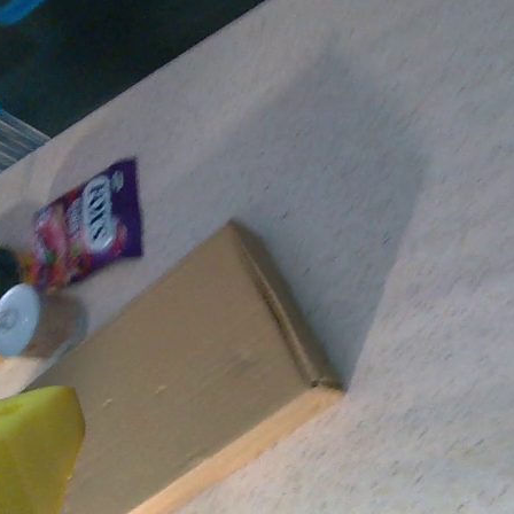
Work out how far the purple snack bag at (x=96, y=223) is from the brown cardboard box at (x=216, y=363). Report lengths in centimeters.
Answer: 24.6 cm
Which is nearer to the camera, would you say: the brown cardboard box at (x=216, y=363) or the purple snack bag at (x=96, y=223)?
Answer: the brown cardboard box
